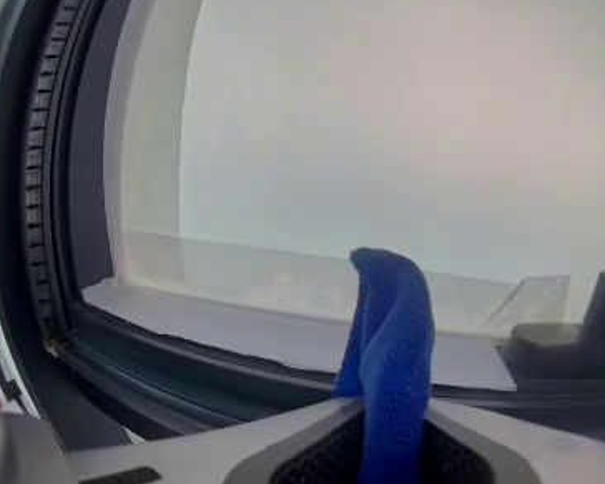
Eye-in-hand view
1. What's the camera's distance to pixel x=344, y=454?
About 0.068 metres.
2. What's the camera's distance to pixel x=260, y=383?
About 0.115 metres.
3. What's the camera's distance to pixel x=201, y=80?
About 0.183 metres.
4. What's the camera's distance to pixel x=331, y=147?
About 0.148 metres.
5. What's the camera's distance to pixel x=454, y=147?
About 0.119 metres.
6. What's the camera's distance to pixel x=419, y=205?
About 0.131 metres.
